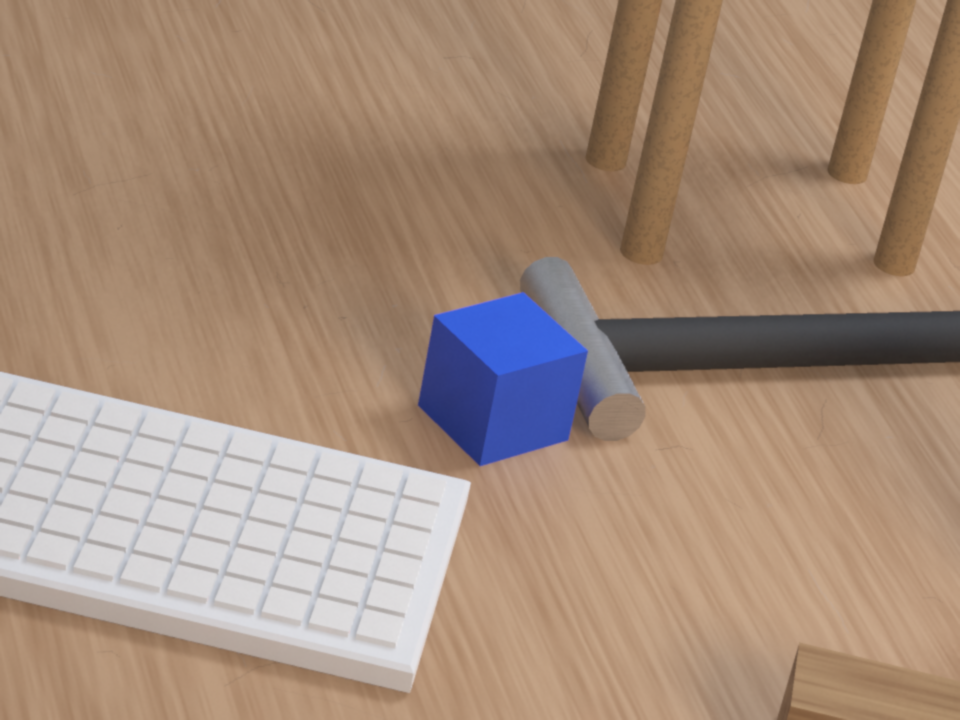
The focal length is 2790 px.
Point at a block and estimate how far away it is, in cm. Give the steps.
Position in the image: (501, 378)
Edges: (487, 463), (518, 294)
Size in pixels = sqrt((518 - 487)**2 + (463 - 294)**2) = 172 px
True size ~ 7.9 cm
Distance from the camera = focal length * true size / size in pixels = 2790 * 7.9 / 172 = 128.1 cm
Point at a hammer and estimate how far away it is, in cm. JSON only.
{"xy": [721, 343], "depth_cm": 129.5}
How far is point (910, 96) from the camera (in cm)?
157.6
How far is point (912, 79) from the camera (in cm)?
159.4
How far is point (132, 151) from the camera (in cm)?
139.1
